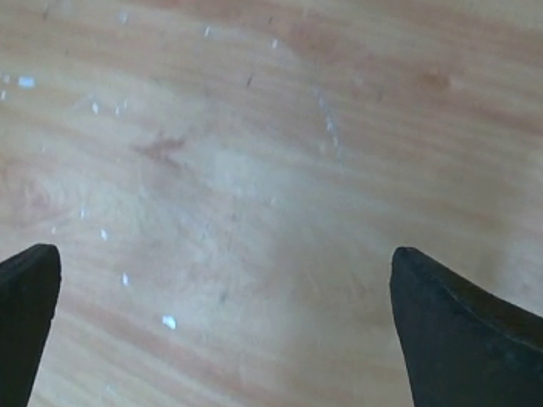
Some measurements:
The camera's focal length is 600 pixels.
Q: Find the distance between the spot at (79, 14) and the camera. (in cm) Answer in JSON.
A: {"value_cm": 25.8}
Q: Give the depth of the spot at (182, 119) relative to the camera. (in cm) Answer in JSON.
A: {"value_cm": 24.5}
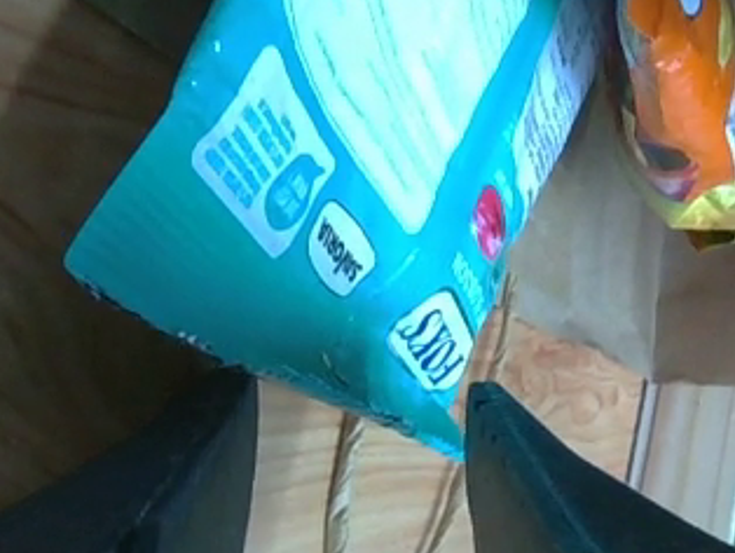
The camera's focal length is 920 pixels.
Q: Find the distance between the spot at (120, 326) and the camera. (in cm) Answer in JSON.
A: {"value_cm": 12.6}
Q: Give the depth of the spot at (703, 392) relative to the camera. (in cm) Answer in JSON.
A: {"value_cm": 46.0}
